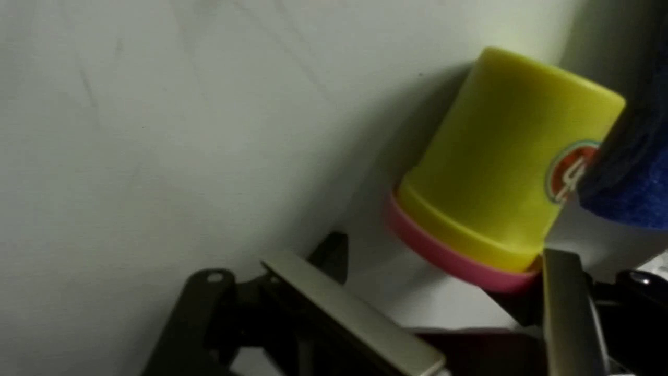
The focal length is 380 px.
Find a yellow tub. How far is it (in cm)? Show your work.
Position in the image: (486, 161)
Endpoints: (446, 272), (551, 66)
Size in the image = √((551 − 446)² + (272 − 66)²) = 231 px
Physical size ≈ 5.8 cm
Depth = focal length × physical size / size in the image = 380 × 5.8 / 231 = 9.5 cm
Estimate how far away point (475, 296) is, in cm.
19.3
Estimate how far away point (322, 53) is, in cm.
11.5
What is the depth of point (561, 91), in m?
0.090
